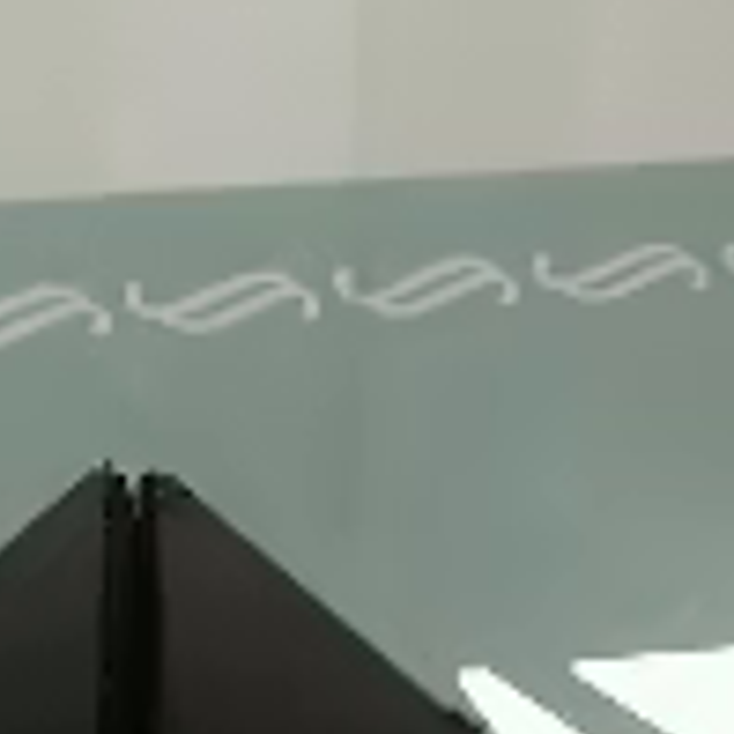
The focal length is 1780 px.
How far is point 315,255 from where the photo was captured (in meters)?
0.30

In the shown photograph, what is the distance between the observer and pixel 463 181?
302 mm

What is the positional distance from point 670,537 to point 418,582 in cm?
4.9

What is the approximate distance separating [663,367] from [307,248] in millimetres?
72

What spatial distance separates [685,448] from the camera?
33.5 cm

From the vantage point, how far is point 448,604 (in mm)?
329

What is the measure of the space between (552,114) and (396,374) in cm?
5.1

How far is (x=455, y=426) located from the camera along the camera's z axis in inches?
12.49

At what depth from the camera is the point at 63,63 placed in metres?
0.27

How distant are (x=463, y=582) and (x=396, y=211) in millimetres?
72

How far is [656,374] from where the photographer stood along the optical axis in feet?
1.07

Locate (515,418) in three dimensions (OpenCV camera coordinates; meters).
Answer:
(0.026, 0.009, 0.321)

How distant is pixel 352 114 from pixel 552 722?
12.6 cm

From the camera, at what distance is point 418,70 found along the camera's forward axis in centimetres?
29.3

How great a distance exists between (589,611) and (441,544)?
1.35 inches

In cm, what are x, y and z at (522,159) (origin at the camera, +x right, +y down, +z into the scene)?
(2.6, -3.5, 30.4)

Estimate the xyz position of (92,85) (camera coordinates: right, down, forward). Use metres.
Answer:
(-0.043, -0.044, 0.275)

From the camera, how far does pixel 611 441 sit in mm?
329
